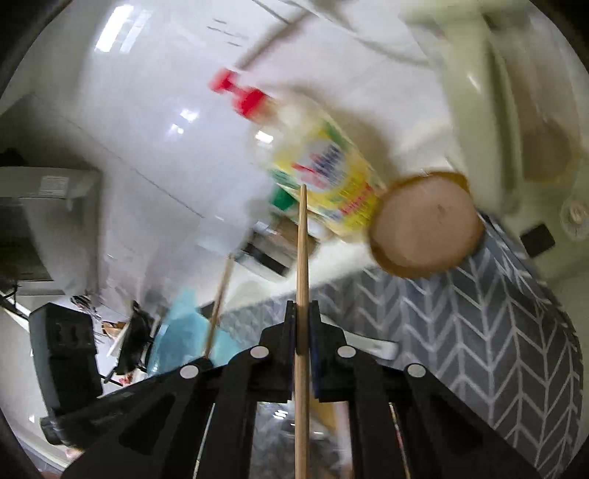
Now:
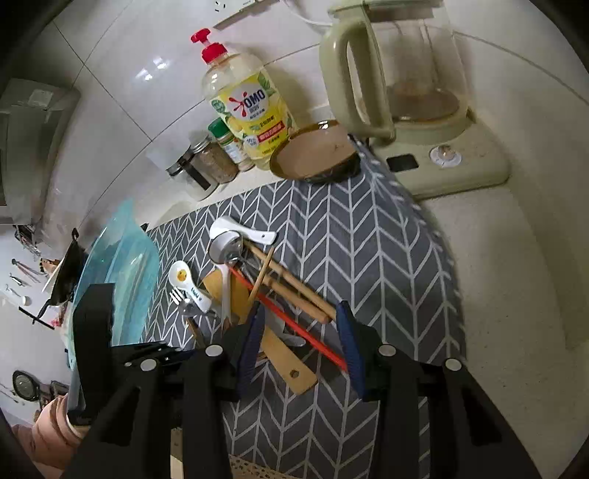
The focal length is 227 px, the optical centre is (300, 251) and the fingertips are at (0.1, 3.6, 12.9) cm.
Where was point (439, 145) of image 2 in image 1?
[565, 202]
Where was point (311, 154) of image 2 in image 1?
[412, 222]
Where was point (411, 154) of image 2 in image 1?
[543, 223]
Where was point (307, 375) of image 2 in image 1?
out of view
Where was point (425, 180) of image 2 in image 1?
[561, 260]
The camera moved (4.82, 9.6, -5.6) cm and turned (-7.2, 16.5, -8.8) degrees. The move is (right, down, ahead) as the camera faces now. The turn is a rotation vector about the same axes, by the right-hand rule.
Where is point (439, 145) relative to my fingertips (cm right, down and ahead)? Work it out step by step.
Same point in image 1: (565, 202)
Lens distortion: too large to triangulate
Depth ≈ 19.9 cm
Right of the camera ≈ 15.6 cm
Down from the camera ≈ -11.9 cm
From the fingertips = (right, down, depth) - fingertips = (15.6, -11.9, 19.9) - (0.1, 3.6, 12.9) = (15.5, -15.5, 7.0) cm
If I closed now, would that point be between the fingertips? no
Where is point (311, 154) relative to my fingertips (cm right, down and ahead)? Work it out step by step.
Same point in image 1: (412, 222)
Lens distortion: too large to triangulate
Depth ≈ 32.0 cm
Right of the camera ≈ 1.7 cm
Down from the camera ≈ -14.6 cm
From the fingertips = (right, down, depth) - fingertips = (1.7, -14.6, 32.0) - (0.1, 3.6, 12.9) = (1.6, -18.2, 19.1) cm
If I closed now, would that point be between the fingertips? no
